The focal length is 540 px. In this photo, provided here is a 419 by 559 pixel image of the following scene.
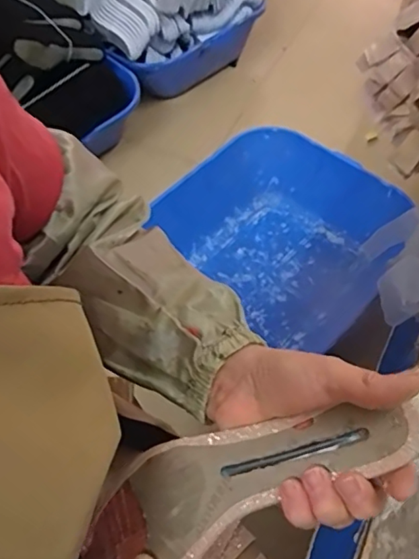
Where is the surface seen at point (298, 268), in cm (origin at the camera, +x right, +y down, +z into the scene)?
(22.1, -2.5, 131.7)

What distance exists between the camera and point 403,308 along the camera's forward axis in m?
0.489

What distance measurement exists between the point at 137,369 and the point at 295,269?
994mm

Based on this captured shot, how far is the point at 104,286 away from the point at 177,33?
135.1cm

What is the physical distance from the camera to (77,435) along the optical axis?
26.2 centimetres

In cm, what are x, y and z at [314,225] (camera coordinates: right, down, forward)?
(27.1, -13.3, 137.1)

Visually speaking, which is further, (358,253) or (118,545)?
(358,253)

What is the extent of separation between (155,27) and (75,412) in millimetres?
1449

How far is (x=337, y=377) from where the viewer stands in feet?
0.944

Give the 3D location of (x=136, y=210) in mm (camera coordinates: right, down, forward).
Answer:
(-54, -50, 431)

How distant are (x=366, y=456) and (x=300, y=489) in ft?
0.135

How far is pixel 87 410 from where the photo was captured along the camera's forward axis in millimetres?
274

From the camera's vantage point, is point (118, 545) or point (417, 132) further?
point (417, 132)

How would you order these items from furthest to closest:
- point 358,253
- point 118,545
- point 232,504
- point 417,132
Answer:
1. point 358,253
2. point 417,132
3. point 118,545
4. point 232,504

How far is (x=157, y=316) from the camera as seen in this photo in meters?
0.356

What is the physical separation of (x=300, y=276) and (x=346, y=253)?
5.41 inches

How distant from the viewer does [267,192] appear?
4.704 ft

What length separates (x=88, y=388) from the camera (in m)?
0.281

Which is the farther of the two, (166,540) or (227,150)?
(227,150)

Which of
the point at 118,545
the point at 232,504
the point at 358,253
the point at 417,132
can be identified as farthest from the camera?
the point at 358,253

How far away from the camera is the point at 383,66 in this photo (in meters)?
0.728

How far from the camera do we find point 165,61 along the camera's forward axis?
158.1 centimetres

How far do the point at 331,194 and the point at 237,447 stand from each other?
111.1 cm
